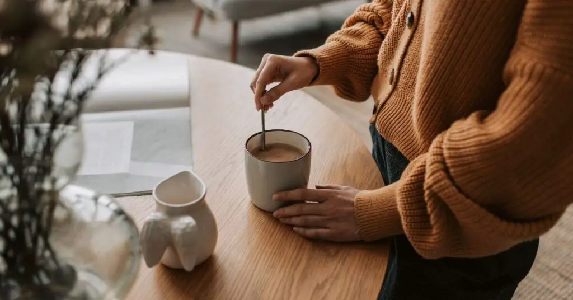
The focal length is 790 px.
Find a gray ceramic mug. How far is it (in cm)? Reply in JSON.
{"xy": [276, 170], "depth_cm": 105.0}
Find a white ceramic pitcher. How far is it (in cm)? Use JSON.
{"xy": [179, 224], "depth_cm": 94.8}
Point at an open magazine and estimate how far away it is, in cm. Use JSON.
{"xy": [137, 125], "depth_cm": 128.2}
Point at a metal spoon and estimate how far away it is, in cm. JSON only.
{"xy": [263, 131], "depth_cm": 109.9}
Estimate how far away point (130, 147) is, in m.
1.22
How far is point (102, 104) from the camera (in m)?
1.33
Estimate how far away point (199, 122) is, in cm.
128.2
